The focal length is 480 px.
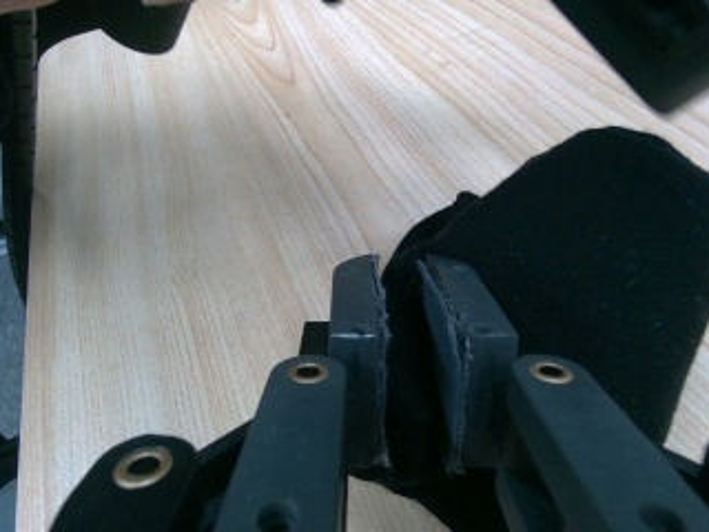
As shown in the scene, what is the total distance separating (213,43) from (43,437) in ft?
0.756

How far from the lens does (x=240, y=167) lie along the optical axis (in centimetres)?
20.5

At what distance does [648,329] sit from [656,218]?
1.42 inches

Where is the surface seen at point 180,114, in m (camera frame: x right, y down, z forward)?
(-0.086, -0.075, 0.237)

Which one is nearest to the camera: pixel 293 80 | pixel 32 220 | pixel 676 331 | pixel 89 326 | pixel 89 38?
pixel 676 331

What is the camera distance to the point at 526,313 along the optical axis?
90mm

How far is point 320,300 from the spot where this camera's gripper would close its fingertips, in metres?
0.049

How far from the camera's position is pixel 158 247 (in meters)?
0.180

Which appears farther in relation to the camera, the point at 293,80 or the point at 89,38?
the point at 89,38

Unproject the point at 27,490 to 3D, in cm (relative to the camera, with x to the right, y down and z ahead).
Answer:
(-8.7, 6.0, 12.8)

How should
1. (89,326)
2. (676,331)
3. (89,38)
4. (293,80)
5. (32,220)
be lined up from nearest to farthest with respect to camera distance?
(676,331), (89,326), (32,220), (293,80), (89,38)

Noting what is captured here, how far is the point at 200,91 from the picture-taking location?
248mm

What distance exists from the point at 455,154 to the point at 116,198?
0.463 feet

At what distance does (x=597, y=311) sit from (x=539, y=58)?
185 millimetres

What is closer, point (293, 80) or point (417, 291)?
point (417, 291)

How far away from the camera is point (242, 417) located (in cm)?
13.4

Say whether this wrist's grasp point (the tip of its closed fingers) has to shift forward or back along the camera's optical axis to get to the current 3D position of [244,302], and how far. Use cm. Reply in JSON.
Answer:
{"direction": "forward", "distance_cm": 4.7}

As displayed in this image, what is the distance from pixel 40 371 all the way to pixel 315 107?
15.4 centimetres

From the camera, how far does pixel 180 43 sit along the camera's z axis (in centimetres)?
28.6

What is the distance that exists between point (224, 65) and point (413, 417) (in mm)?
240

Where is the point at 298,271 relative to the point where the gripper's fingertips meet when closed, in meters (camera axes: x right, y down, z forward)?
(-0.029, -0.005, 0.053)

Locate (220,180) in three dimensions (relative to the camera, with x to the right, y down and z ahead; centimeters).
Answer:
(-5.6, -3.5, 20.1)

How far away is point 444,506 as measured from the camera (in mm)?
88

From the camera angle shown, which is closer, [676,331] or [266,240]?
[676,331]

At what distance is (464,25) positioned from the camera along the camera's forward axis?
0.259 meters

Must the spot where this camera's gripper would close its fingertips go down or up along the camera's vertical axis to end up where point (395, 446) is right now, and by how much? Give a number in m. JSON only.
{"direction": "down", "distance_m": 0.025}

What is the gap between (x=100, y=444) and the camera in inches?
5.27
